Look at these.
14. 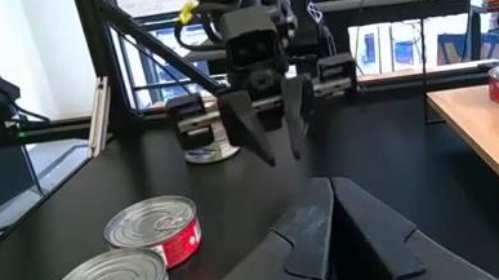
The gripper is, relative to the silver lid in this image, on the right.
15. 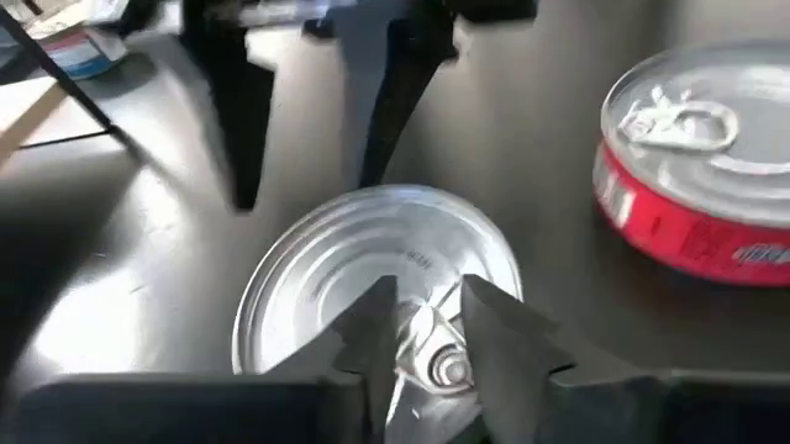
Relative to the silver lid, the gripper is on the left.
